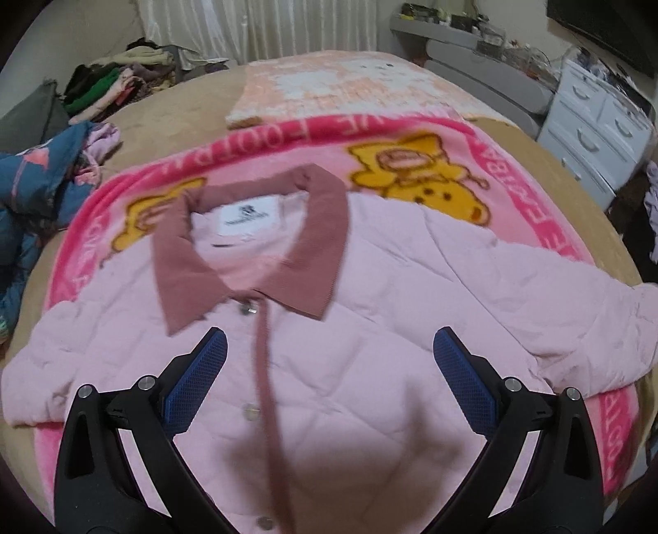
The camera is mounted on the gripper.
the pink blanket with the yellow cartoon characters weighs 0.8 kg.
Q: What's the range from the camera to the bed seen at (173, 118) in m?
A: ~0.622 m
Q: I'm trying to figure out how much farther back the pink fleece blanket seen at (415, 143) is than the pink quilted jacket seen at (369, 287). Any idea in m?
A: ~0.165 m
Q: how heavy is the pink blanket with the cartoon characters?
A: it weighs 0.8 kg.
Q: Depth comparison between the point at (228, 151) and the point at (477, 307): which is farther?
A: the point at (228, 151)
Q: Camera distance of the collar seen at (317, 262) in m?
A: ~0.233 m
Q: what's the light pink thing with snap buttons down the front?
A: it's a quilted jacket.
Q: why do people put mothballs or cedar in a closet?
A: they help keep moths from eating holes in the clothes.
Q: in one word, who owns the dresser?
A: unknown
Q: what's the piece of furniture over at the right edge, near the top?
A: it's a white chest of drawers.
